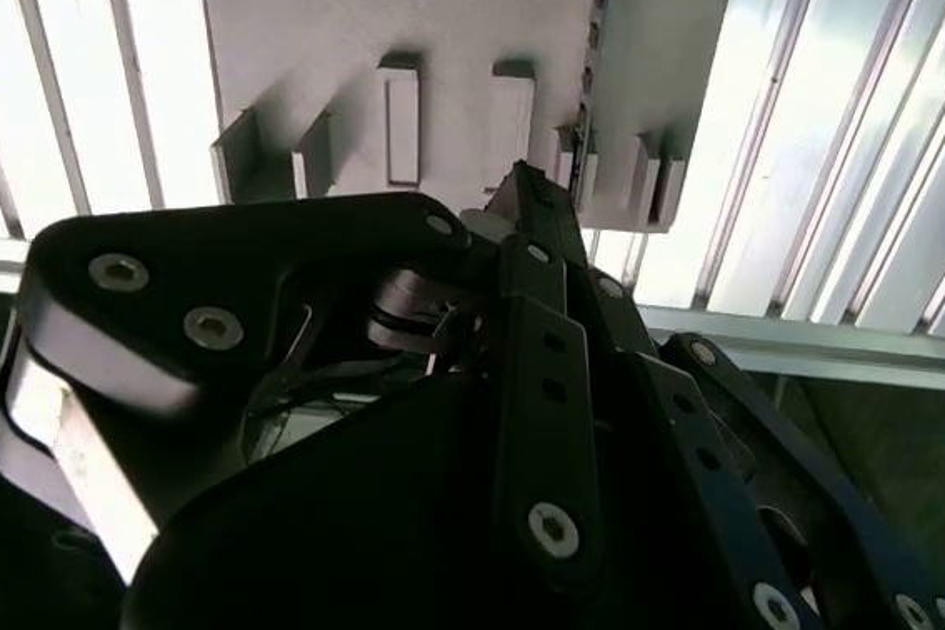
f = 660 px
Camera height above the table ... 273 mm.
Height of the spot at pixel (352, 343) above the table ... 191 mm.
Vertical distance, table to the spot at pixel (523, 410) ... 218 mm.
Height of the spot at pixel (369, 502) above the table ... 232 mm.
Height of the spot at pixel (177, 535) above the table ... 241 mm.
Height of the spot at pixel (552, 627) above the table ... 242 mm.
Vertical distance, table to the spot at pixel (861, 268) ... 0 mm.
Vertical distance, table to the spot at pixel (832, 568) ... 221 mm.
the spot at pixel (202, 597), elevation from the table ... 245 mm.
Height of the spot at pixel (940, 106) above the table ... 0 mm.
